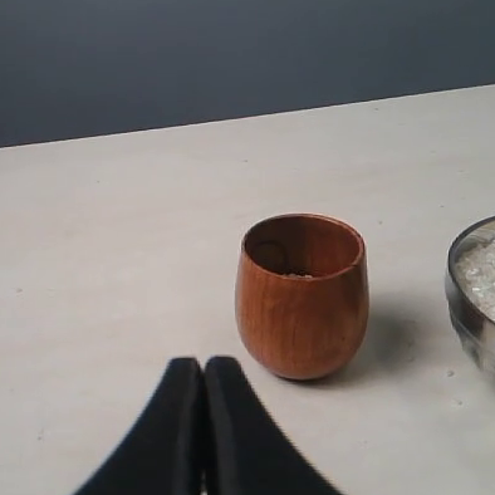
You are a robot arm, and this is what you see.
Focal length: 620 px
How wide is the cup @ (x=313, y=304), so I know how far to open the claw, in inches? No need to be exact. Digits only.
3

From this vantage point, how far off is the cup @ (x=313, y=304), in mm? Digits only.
316

